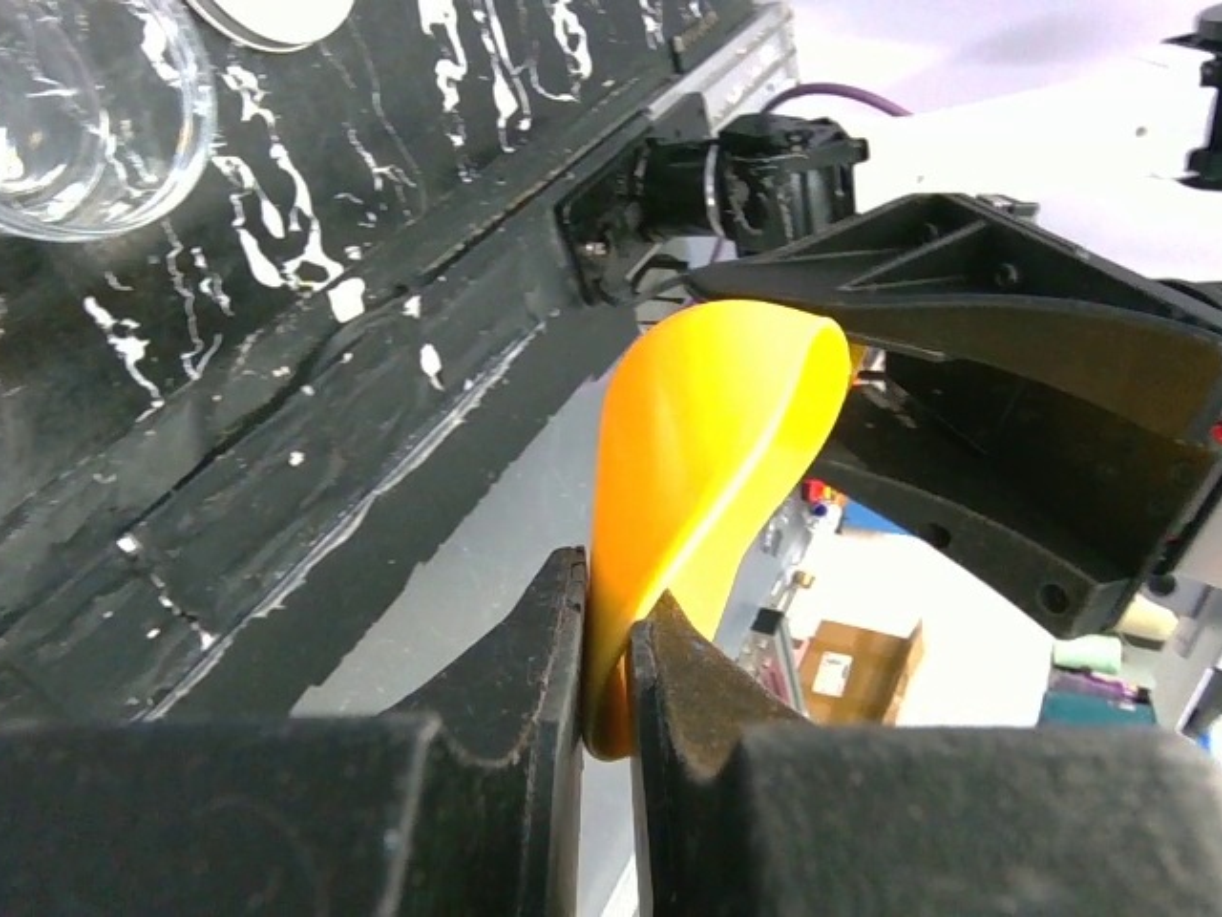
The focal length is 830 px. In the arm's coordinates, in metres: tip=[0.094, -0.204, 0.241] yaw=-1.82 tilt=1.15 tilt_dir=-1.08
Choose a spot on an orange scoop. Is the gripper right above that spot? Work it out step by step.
Orange scoop: at (701, 449)
Going straight down, the gripper lands at: (10, 440)
Error right in the picture ~ 0.000 m
Error up in the picture ~ 0.023 m
Picture right, in the arm's axes = (cos(yaw), sin(yaw)) = (cos(-1.82), sin(-1.82)) = (-0.247, -0.969)
Picture up, in the arm's axes = (-sin(yaw), cos(yaw)) = (0.969, -0.247)
Move = error right * picture right + error up * picture up = 0.000 * (-0.247, -0.969) + 0.023 * (0.969, -0.247) = (0.022, -0.006) m
New position = tip + move = (0.094, -0.204) + (0.022, -0.006) = (0.116, -0.210) m
Length of the move = sqrt(0.022**2 + (-0.006)**2) = 0.023 m
Lined up (within 0.02 m)? 0.023 >= 0.02, so no
